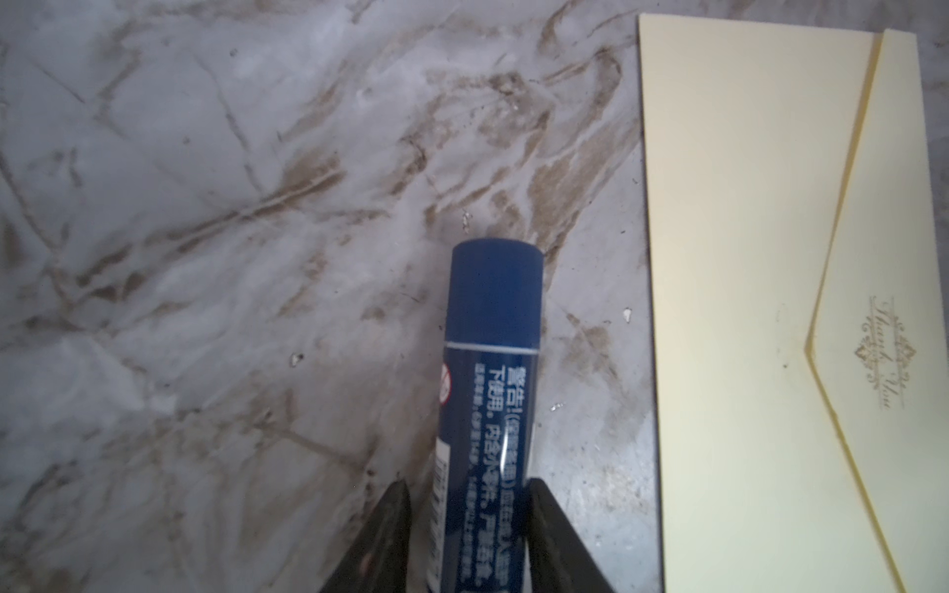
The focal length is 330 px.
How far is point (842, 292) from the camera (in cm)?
11.4
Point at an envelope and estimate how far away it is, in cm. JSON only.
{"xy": [802, 375], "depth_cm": 11.0}
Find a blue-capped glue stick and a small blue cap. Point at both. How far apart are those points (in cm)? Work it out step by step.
Blue-capped glue stick: at (492, 324), depth ~ 7.9 cm
Small blue cap: at (496, 289), depth ~ 8.0 cm
Offset in the image plane ~ 0.8 cm
Depth offset = 8.0 - 7.9 = 0.1 cm
Total distance = sqrt(offset in the image plane**2 + depth offset**2) = sqrt(0.8**2 + 0.1**2) = 0.8 cm
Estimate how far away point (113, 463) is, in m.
0.091
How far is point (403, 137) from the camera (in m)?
0.105
